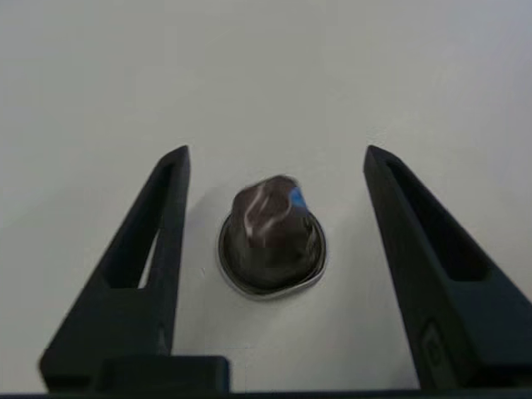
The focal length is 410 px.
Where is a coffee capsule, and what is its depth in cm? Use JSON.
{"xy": [273, 236], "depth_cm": 12.0}
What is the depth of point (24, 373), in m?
0.123
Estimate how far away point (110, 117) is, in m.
0.182
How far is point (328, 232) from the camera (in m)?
0.145
